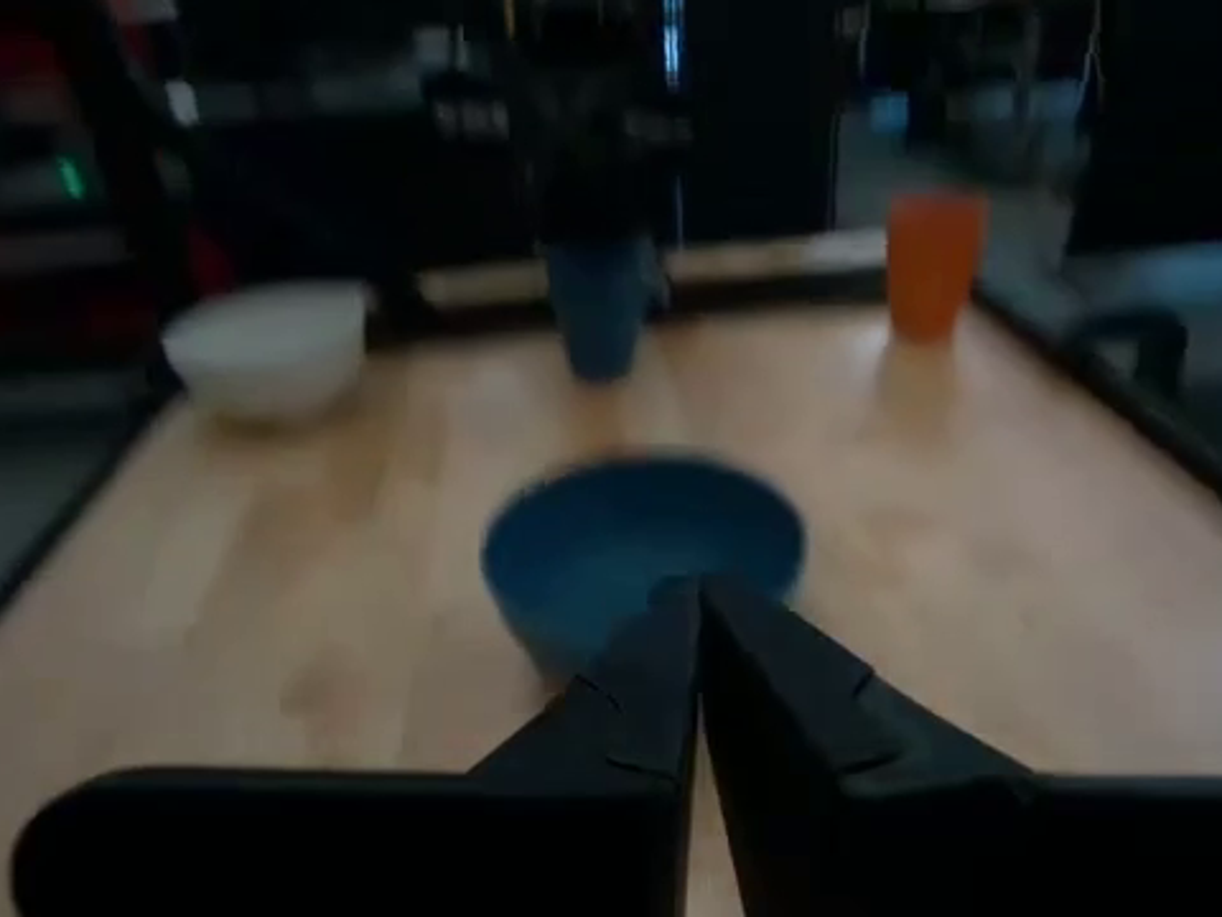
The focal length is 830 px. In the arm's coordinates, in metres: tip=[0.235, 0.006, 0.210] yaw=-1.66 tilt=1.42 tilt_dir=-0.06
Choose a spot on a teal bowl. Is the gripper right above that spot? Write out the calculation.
Teal bowl: at (637, 546)
Going straight down, the gripper lands: below the image
Gap right in the image ≈ -0.024 m
Gap up in the image ≈ 0.276 m
Image right, in the arm's axes = (cos(yaw), sin(yaw)) = (cos(-1.66), sin(-1.66)) = (-0.089, -0.996)
Image up, in the arm's axes = (-sin(yaw), cos(yaw)) = (0.996, -0.089)
Move = gap right · image right + gap up · image up = -0.024 · (-0.089, -0.996) + 0.276 · (0.996, -0.089) = (0.277, -0.001) m
New position = tip + move = (0.235, 0.006) + (0.277, -0.001) = (0.512, 0.005) m
Length of the move = √(0.277² + (-0.001)²) = 0.277 m
Lined up (within 0.02 m)? 0.277 ≥ 0.02, so no
